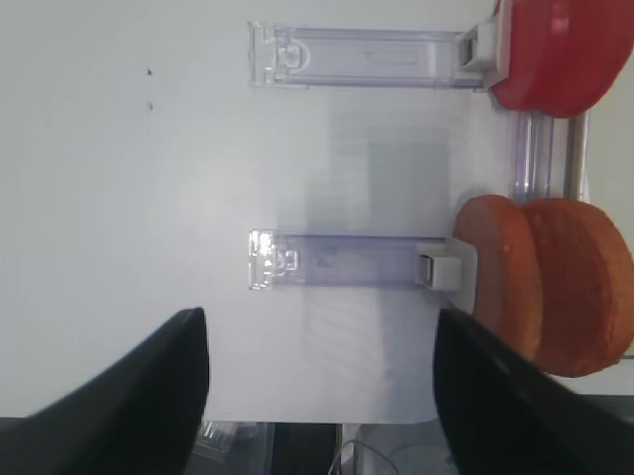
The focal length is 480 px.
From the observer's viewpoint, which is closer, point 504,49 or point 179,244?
point 504,49

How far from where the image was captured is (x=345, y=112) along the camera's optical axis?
1.013 ft

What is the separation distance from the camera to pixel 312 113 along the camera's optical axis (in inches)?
12.14

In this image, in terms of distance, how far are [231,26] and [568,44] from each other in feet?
0.622

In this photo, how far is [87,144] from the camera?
30.7cm

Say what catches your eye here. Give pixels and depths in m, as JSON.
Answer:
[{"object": "bun halves", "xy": [550, 286], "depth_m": 0.260}]

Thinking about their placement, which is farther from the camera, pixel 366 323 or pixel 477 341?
pixel 366 323

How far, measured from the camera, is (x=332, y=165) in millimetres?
311

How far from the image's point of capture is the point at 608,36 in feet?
0.743

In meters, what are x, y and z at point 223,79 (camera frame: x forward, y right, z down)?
(0.305, -0.059, -0.085)

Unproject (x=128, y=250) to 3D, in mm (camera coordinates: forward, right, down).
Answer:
(314, -122, 23)

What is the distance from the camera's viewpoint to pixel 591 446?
66 millimetres

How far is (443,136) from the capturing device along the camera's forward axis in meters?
0.312

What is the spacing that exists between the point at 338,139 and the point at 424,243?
0.088 metres

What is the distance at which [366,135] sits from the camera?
1.018 feet

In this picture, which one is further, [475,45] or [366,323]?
[366,323]

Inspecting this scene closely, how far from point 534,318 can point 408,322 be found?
4.33 inches

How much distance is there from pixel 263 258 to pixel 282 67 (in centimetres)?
12.2
